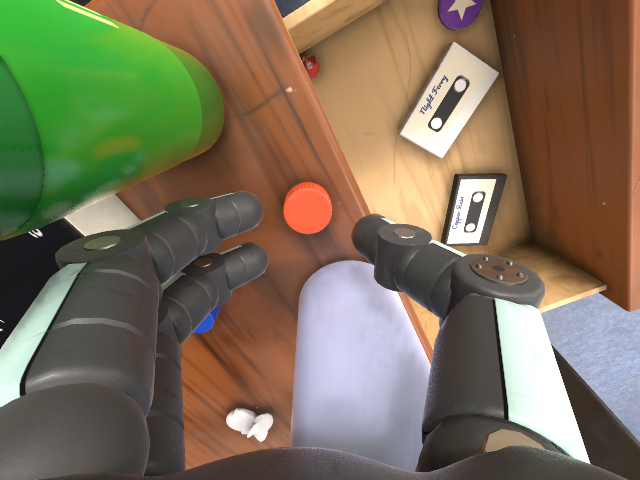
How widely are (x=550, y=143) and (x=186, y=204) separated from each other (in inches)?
13.79

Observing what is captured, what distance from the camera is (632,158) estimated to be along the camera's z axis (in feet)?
0.703

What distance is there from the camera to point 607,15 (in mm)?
186

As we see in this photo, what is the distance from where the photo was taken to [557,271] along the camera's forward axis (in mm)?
337

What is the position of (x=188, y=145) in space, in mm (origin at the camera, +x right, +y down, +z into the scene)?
(-59, -42, 122)

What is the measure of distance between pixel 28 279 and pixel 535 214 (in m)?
0.504

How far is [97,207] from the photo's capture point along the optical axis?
0.166m

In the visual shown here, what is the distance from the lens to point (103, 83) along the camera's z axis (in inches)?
2.64

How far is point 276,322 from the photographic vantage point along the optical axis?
23.8 centimetres

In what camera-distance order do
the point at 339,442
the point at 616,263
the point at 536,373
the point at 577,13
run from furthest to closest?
1. the point at 616,263
2. the point at 577,13
3. the point at 339,442
4. the point at 536,373

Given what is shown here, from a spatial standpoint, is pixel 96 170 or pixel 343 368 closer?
pixel 96 170

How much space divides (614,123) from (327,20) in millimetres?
240

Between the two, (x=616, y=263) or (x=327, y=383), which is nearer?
(x=327, y=383)

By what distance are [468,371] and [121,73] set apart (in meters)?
0.115

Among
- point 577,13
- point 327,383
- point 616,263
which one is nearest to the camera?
point 327,383

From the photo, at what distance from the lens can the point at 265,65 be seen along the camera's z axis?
0.154 metres

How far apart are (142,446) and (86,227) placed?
0.509ft

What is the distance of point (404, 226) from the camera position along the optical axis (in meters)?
0.132

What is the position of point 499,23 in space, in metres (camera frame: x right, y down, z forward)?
(0.182, -0.219, 0.277)

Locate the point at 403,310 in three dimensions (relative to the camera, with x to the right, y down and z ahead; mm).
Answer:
(54, 46, 177)

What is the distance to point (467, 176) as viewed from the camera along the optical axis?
34.2 centimetres

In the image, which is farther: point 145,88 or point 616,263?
point 616,263

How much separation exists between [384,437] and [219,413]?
261 mm
